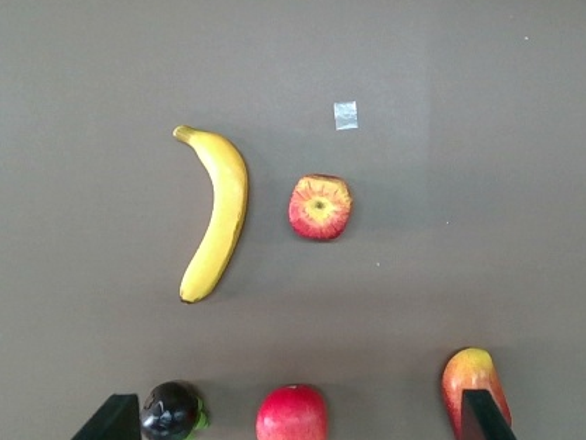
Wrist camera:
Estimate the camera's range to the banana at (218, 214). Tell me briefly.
About 0.583 metres.
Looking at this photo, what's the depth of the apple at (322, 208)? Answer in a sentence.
It's 0.544 metres away.
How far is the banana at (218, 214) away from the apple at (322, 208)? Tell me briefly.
Approximately 0.115 metres.
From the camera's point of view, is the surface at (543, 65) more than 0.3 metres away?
Yes.
